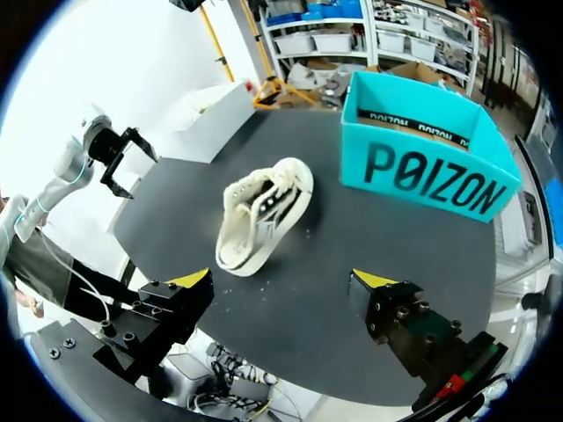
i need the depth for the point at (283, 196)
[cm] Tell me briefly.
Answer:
It's about 31.8 cm away.
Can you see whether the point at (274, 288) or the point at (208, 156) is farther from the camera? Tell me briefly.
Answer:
The point at (208, 156) is the farther one.
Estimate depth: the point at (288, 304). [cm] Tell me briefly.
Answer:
28.0 cm from the camera.
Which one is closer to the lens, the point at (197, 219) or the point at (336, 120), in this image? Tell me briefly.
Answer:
Going with the point at (197, 219).
